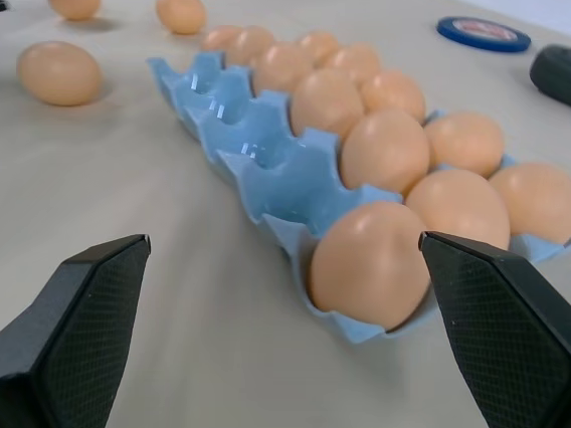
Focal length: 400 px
Could you estimate how far point (156, 341) is from the camera? (Unit: inches) Digits only. 5.4
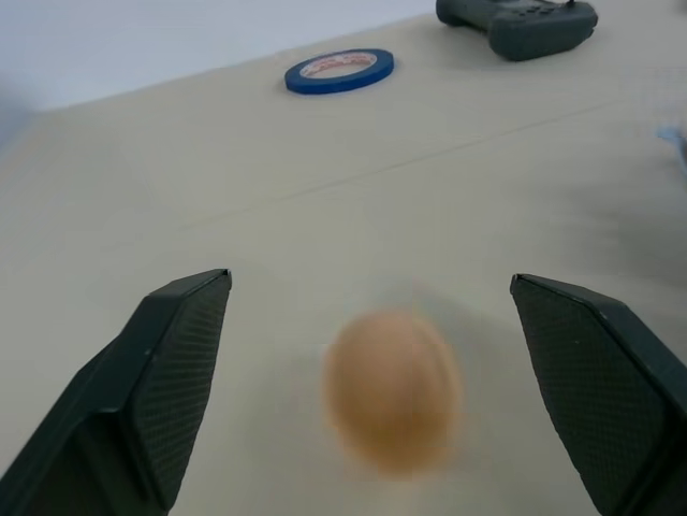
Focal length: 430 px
Could you estimate how far point (459, 159) is from the camera? (Unit: inches) Digits only. 10.3
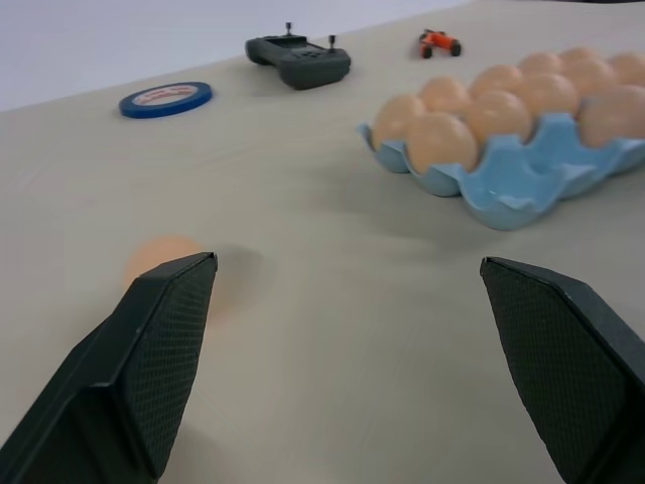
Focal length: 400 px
Could you estimate how far point (523, 393) is from the camera? (Unit: inches) Digits only. 3.2
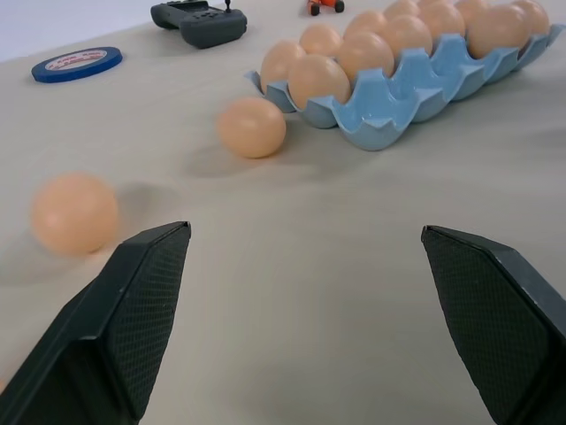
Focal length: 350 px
Could you estimate how far point (252, 105) is from the camera? (Unit: inches) Digits only. 8.7
